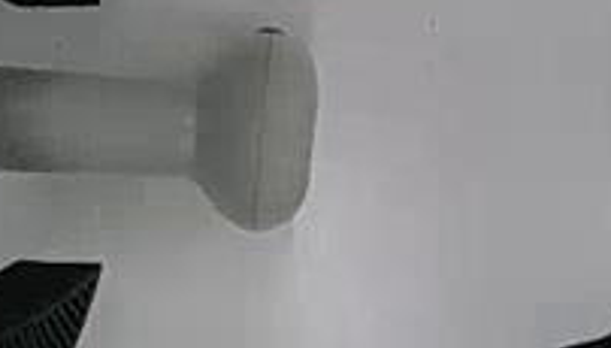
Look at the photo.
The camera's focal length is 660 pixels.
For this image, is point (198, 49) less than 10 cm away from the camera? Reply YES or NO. NO
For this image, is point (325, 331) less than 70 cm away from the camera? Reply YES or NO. YES
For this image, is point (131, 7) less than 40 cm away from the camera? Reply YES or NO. YES
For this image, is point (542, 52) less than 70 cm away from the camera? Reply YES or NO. YES
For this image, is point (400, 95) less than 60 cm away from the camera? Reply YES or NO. YES
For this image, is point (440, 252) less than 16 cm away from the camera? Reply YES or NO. NO
